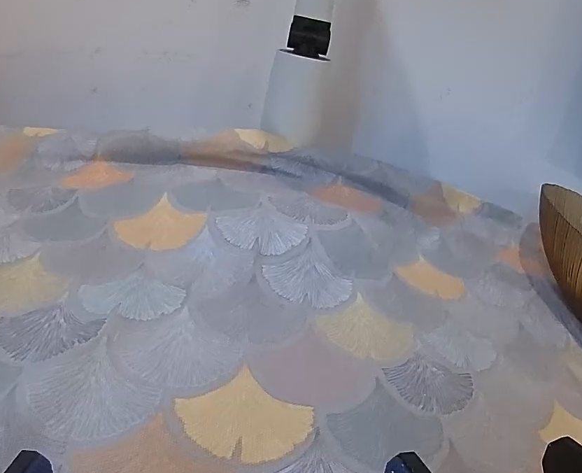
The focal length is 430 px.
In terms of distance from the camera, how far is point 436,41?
1.270 ft

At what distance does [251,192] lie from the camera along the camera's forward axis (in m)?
0.299

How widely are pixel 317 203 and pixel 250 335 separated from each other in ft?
0.433

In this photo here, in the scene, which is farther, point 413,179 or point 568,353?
point 413,179

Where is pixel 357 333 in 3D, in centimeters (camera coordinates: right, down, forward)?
(3.6, 5.0, 22.2)

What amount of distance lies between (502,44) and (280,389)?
0.419 metres

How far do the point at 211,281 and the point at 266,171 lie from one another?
0.127m

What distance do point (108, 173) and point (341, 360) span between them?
0.220 meters

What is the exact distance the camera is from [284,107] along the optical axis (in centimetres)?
33.0

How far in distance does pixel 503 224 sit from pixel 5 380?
1.423 feet

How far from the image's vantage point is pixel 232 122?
41.3 centimetres

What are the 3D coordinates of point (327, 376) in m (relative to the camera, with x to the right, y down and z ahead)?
(0.018, 0.063, 0.190)

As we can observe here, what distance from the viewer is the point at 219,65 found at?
0.386 metres

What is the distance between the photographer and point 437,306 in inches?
10.44

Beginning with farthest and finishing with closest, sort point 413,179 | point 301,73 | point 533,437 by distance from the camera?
point 413,179 → point 301,73 → point 533,437

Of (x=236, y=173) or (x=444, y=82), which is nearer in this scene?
(x=236, y=173)

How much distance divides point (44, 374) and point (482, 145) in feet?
1.507

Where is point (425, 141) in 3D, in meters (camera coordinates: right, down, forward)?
(0.144, -0.105, 0.437)

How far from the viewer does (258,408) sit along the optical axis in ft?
0.540

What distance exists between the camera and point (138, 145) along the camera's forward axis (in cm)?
31.7

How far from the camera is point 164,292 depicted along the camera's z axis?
0.212 meters

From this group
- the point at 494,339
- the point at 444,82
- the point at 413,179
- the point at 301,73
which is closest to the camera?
the point at 494,339

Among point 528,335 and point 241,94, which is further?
point 241,94
